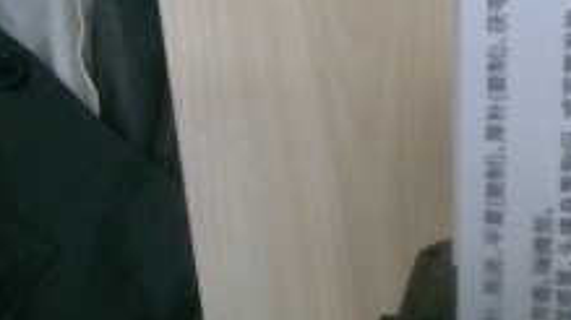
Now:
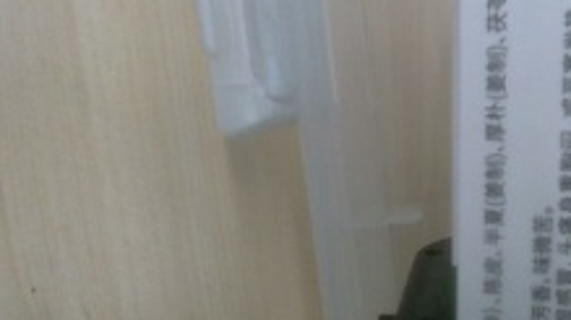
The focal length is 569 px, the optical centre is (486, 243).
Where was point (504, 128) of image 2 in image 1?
moved
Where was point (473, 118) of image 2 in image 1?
moved
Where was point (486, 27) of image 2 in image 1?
moved
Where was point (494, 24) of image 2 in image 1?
moved
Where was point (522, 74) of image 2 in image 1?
moved
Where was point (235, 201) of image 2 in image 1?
out of view
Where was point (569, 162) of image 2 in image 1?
moved
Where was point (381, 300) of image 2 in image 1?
out of view
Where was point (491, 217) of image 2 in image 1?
moved
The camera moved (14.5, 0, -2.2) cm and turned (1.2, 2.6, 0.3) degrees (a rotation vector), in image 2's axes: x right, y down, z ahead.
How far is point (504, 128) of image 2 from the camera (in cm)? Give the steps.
In image 1: it moved, so can't triangulate
Depth ~ 6.5 cm
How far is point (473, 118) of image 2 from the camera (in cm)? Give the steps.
In image 1: it moved, so can't triangulate
Depth ~ 6.6 cm
